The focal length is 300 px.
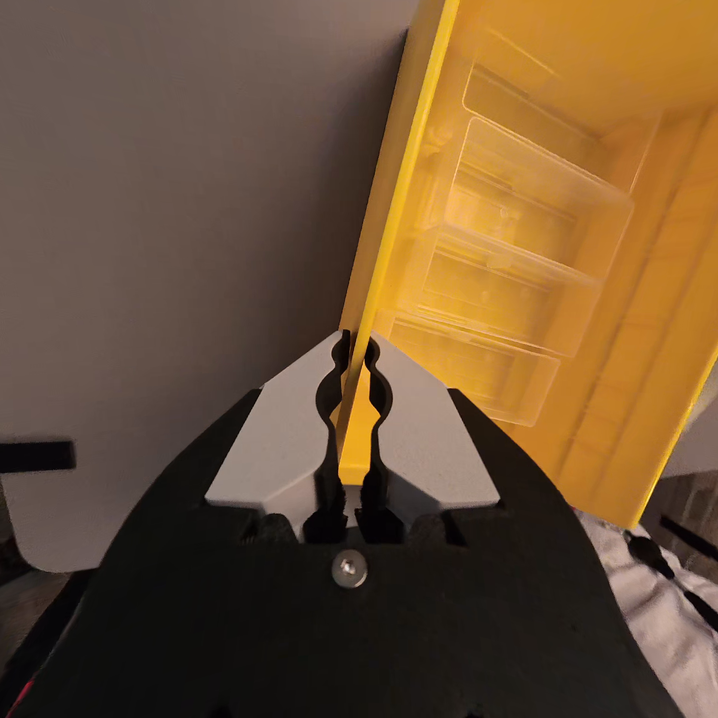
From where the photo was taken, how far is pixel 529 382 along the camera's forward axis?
0.250 metres

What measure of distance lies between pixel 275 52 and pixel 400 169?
0.439 feet

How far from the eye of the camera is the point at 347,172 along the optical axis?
7.62 inches

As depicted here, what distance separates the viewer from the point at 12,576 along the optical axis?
0.834m

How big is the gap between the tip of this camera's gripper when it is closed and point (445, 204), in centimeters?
11.6

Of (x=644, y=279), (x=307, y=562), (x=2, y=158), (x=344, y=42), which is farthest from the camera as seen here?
(x=644, y=279)

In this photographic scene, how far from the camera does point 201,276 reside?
0.613 ft

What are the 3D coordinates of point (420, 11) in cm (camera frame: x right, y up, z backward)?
(2.9, 16.2, -14.1)

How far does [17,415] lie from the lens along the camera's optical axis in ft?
0.587

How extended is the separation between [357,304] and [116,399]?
0.169 meters

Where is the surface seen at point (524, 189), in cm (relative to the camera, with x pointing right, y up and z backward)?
(11.8, 12.1, -21.5)

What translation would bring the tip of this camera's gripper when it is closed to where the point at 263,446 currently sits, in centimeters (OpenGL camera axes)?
(-2.4, -3.7, 7.6)

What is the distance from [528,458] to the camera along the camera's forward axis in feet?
0.239

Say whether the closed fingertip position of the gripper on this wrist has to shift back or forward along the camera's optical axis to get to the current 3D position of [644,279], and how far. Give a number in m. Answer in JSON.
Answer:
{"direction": "forward", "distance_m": 0.045}

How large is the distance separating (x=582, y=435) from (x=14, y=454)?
1.223 feet

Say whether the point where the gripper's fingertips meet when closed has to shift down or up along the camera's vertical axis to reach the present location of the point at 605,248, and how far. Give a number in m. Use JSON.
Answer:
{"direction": "up", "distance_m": 0.065}

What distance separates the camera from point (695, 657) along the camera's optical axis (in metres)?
0.334

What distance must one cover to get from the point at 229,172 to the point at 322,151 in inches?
2.28

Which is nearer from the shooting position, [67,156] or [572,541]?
[572,541]

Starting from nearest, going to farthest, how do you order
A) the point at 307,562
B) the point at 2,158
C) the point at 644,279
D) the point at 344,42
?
the point at 307,562 < the point at 2,158 < the point at 344,42 < the point at 644,279

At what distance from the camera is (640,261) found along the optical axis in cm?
20.1

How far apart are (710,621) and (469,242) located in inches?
20.79

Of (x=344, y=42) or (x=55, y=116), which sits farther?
(x=344, y=42)

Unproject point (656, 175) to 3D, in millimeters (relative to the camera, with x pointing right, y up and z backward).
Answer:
(195, 121, -198)

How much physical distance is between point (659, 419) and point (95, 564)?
387mm

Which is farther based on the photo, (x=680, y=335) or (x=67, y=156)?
(x=680, y=335)

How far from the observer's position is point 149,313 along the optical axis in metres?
0.184
